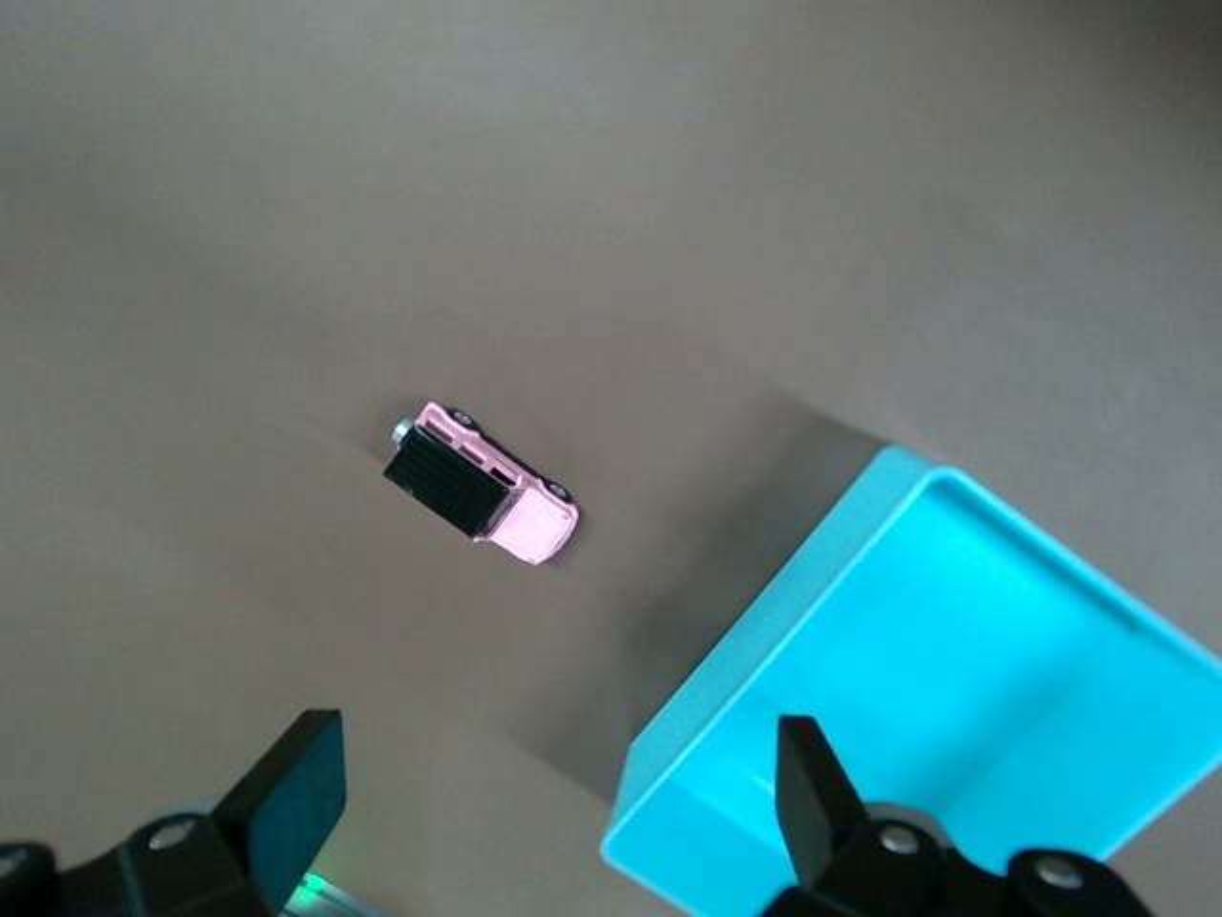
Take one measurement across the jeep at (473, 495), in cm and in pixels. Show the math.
Real size ≈ 5.9 cm
Endpoints: (452, 524), (505, 451)
Size in the image = √((505 - 452)² + (524 - 451)²) = 90 px
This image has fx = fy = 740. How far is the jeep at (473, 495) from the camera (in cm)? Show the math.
Distance from the camera = focal length · real size / size in the image = 740 · 5.9 / 90 = 48.5 cm
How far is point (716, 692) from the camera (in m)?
0.46
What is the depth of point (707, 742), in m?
0.55
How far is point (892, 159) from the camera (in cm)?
44.1
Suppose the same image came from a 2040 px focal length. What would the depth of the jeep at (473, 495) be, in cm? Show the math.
Distance from the camera = focal length · real size / size in the image = 2040 · 5.9 / 90 = 133.7 cm
